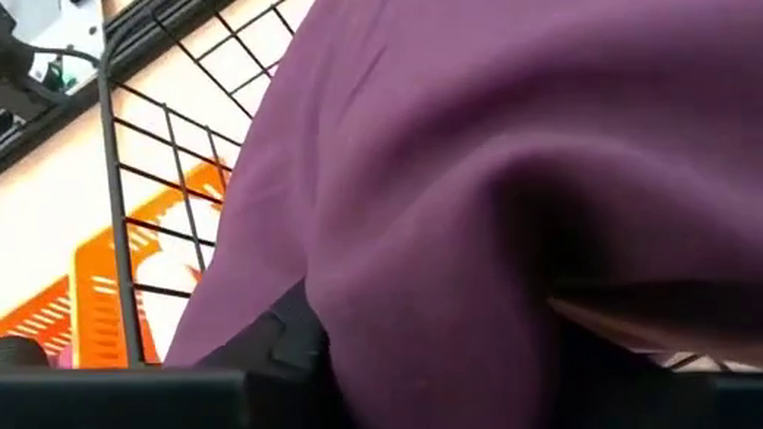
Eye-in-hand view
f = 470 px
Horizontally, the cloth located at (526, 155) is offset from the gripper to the right.
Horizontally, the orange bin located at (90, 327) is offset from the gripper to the left.
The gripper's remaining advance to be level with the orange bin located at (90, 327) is 0.116 meters.
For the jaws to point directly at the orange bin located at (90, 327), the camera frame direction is down.
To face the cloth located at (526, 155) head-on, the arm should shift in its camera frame up.
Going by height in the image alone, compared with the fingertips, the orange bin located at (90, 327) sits lower.
